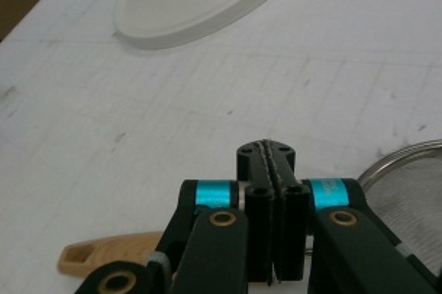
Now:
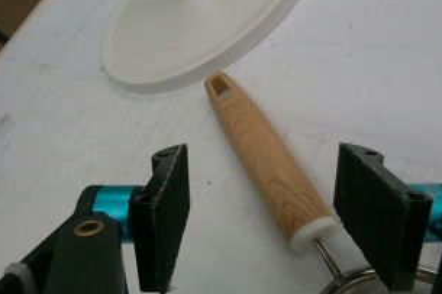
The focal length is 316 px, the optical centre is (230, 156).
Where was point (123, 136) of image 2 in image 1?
[138, 87]
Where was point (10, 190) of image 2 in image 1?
[17, 149]
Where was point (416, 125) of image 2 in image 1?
[436, 37]
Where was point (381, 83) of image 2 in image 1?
[399, 9]
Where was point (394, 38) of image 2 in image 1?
out of view
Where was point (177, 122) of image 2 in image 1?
[194, 67]
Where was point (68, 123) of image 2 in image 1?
[79, 84]
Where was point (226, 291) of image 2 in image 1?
hidden
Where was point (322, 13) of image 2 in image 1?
out of view
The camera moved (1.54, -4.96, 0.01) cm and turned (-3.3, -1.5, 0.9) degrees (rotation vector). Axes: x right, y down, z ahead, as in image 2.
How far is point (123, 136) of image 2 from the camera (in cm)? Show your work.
In image 1: (138, 87)
Lens distortion: small
Corrected for the turn = (138, 87) rotated by (3.3, 1.5, -0.9) degrees = (144, 70)
Disparity in y = 70 - 136 = -66 px
Pixels from centre = 70 - 156 = -86 px
Depth = (focal length * move down - pixels from centre * move ahead) / disparity = (316 * (-4.96) - (-86) * 0.01) / (-66) = (-1567.36 - (-0.86)) / (-66) = -1566.5 / (-66) = 23.7 cm
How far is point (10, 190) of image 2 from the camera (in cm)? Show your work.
In image 1: (17, 149)
Lens distortion: small
Corrected for the turn = (17, 149) rotated by (3.3, 1.5, -0.9) degrees = (28, 134)
Disparity in y = 134 - 190 = -56 px
Pixels from centre = 134 - 156 = -22 px
Depth = (focal length * move down - pixels from centre * move ahead) / disparity = (316 * (-4.96) - (-22) * 0.01) / (-56) = (-1567.36 - (-0.22)) / (-56) = -1567.14 / (-56) = 28.0 cm
